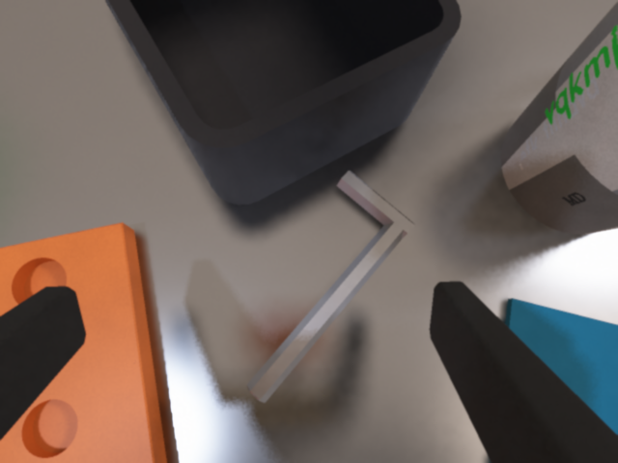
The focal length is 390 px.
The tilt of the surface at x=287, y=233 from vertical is 90°.
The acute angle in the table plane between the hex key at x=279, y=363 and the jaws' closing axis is 48°.
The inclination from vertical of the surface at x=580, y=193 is 5°.
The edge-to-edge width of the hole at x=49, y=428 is 17 millimeters.
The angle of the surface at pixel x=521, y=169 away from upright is 6°.
